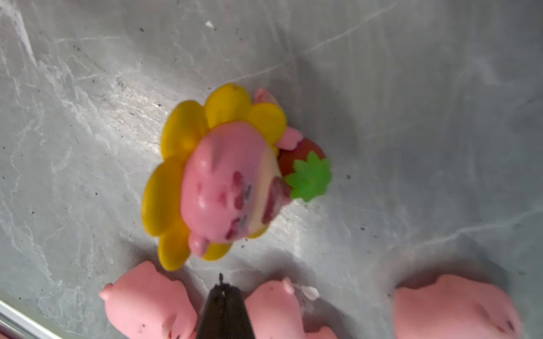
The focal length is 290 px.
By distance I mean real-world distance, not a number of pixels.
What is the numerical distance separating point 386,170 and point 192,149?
0.284 ft

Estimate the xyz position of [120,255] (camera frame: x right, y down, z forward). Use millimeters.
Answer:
(-85, 45, 154)

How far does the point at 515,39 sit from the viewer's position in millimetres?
111

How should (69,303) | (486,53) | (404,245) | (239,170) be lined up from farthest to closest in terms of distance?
(69,303)
(404,245)
(486,53)
(239,170)

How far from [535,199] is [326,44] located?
10.0 centimetres

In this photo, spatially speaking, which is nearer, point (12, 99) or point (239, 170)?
point (239, 170)

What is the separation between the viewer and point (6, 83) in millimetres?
119

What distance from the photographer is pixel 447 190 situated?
0.437 ft

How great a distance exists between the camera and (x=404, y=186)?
133 mm

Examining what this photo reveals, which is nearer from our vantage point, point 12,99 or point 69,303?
point 12,99

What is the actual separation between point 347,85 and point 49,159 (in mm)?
149

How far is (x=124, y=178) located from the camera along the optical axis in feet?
0.446

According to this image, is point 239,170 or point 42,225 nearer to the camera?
point 239,170

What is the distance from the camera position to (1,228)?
15.1 centimetres

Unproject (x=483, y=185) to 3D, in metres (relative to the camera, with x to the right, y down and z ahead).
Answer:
(0.083, 0.005, 0.132)

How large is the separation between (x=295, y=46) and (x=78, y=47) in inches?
3.77

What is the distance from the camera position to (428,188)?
0.436ft

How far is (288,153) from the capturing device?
10.2cm

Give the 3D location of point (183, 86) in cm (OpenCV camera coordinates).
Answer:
(-3.9, -3.4, 11.9)

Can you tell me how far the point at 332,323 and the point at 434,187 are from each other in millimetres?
81

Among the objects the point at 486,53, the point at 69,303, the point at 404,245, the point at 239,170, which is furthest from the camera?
the point at 69,303

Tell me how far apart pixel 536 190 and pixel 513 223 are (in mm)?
15

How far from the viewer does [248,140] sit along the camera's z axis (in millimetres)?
82
